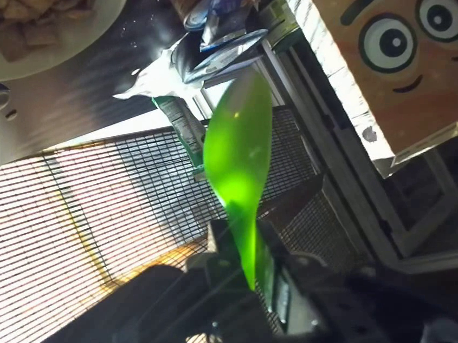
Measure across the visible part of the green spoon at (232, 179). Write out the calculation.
Real size: about 2.4 cm
Edges: (207, 178), (265, 181)
Size in the image = sqrt((265 - 207)^2 + (181 - 178)^2) = 58 px
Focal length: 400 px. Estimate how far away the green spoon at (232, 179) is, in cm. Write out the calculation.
Depth = focal length * real size / size in the image = 400 * 2.4 / 58 = 16.6 cm
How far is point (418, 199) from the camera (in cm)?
207.2
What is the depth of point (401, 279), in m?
0.115
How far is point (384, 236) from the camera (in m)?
2.010
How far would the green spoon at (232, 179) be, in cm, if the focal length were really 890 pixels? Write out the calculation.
Depth = focal length * real size / size in the image = 890 * 2.4 / 58 = 36.8 cm
